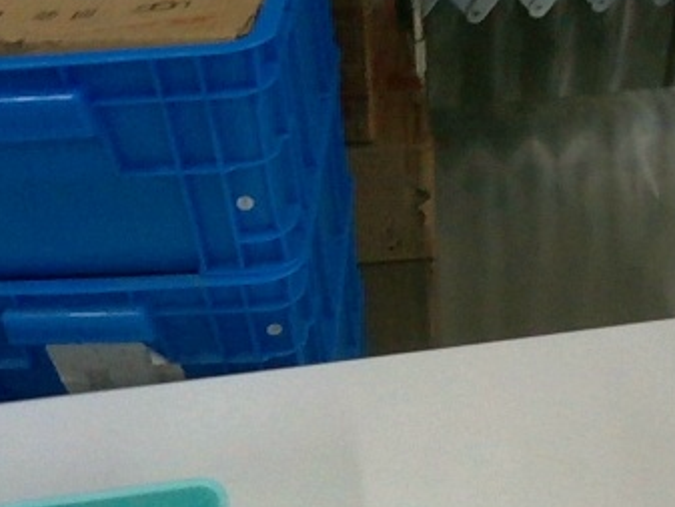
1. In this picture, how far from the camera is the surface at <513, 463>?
0.462 m.
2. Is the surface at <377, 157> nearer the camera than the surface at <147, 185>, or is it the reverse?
The surface at <147, 185>.
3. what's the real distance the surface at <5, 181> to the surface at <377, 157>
0.527 m.
